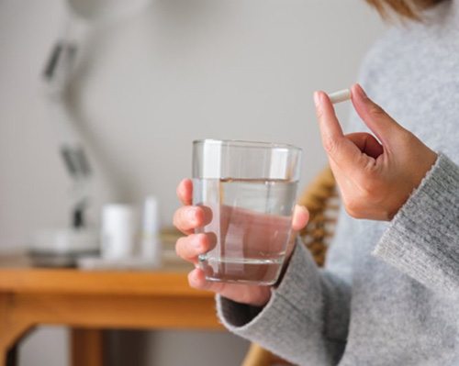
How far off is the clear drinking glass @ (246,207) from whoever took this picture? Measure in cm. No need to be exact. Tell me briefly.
About 78 centimetres.

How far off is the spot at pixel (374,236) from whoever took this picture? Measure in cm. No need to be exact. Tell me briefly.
About 97 centimetres.

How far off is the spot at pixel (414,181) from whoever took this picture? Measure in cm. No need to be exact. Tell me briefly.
About 75 centimetres.

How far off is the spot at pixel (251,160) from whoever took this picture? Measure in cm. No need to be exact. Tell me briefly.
About 77 centimetres.

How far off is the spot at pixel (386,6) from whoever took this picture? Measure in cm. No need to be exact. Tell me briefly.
About 104 centimetres.

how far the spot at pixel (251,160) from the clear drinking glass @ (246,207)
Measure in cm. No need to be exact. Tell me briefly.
About 4 centimetres apart.

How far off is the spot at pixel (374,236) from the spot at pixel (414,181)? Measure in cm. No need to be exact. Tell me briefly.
Just about 23 centimetres.

